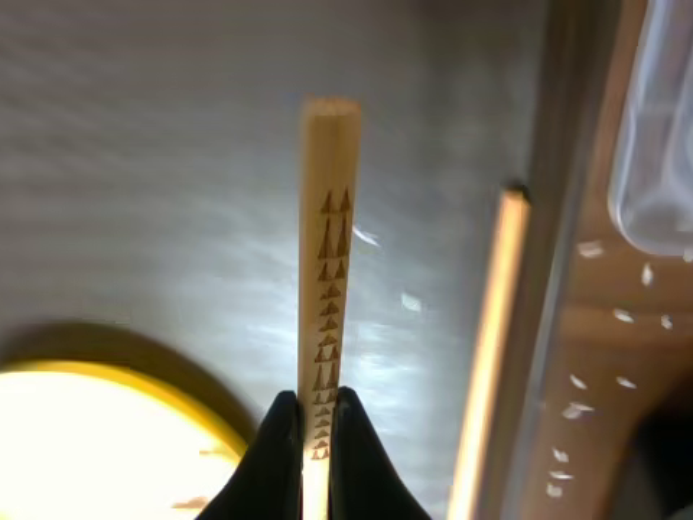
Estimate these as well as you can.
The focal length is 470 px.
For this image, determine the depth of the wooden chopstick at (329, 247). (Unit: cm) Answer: 7.0 centimetres
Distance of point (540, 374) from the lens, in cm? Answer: 20.1 centimetres
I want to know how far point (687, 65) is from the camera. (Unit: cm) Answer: 14.6 centimetres
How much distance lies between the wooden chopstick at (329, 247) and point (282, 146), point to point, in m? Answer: 0.106 metres
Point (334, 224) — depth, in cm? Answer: 6.8 centimetres
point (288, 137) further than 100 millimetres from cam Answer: yes
